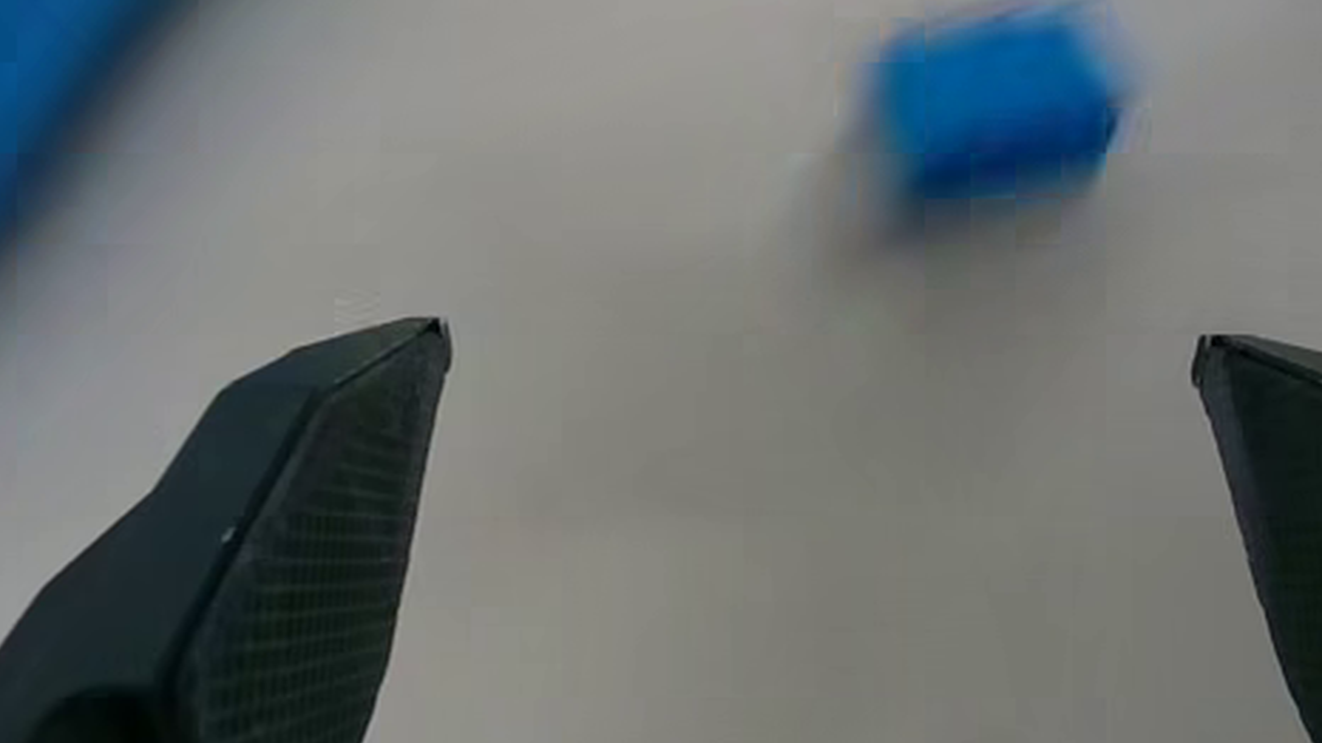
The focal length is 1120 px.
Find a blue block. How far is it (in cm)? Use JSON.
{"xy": [1000, 103], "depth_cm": 15.4}
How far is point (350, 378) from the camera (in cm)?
7.7
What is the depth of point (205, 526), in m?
0.062
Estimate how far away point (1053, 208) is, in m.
0.161
